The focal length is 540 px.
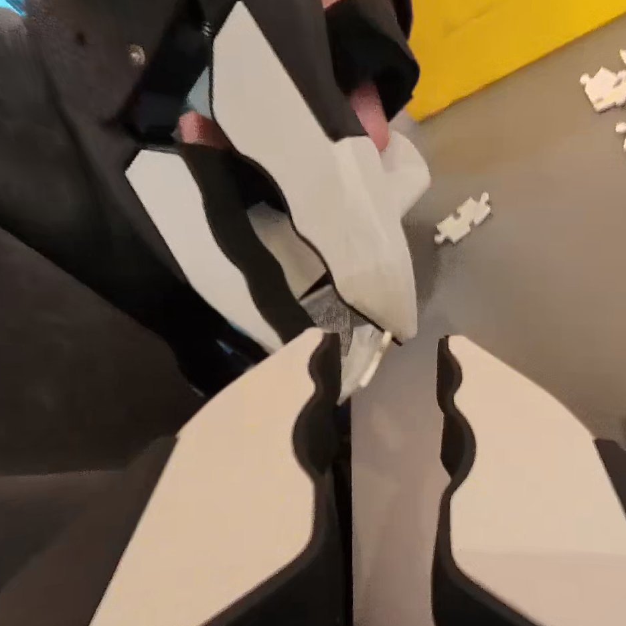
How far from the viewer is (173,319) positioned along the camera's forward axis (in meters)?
0.38

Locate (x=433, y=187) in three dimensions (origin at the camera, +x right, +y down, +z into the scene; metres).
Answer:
(0.090, -0.087, 0.394)

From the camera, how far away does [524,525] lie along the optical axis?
0.229 ft

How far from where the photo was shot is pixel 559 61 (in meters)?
0.38

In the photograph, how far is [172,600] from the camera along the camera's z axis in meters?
0.07

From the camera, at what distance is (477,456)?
0.08 metres

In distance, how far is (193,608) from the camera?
6.4 cm

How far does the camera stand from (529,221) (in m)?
0.30

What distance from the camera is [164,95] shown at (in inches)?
7.02

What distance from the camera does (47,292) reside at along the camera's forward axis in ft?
0.99

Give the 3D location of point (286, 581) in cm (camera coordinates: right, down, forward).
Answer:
(-0.3, 3.5, 6.6)
